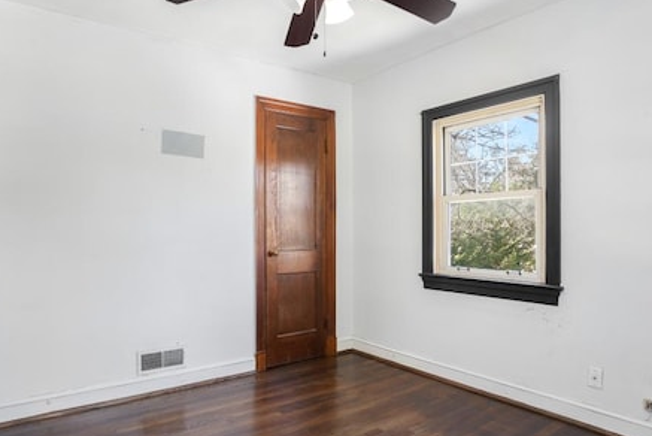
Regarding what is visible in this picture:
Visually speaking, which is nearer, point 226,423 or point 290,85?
point 226,423

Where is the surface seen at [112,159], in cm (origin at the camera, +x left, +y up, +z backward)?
(146, 40, -288)

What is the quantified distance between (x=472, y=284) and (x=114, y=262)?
8.33 feet

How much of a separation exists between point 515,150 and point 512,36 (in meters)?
0.75

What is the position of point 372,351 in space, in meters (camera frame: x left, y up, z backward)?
(-0.42, -1.24, -4.01)

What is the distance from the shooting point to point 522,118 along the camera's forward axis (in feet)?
10.2

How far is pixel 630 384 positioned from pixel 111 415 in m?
3.06

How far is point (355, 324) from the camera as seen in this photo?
4.22m

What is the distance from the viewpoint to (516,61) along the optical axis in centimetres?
306

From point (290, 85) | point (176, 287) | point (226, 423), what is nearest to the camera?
point (226, 423)

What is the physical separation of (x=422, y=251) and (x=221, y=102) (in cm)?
202

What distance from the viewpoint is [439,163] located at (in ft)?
11.7

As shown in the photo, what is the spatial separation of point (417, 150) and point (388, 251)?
2.99 ft

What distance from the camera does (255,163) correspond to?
362 cm

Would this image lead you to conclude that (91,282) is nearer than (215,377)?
Yes

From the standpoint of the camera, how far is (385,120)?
13.1ft

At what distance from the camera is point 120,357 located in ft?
9.41

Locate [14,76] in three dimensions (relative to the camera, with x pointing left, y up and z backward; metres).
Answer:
(1.90, 0.86, -2.56)

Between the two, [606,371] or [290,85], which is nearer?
[606,371]

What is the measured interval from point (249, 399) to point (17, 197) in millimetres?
1987

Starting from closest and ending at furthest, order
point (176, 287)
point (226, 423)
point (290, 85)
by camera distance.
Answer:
point (226, 423) < point (176, 287) < point (290, 85)

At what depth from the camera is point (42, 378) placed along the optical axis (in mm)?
2570

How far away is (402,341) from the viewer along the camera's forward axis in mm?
3747
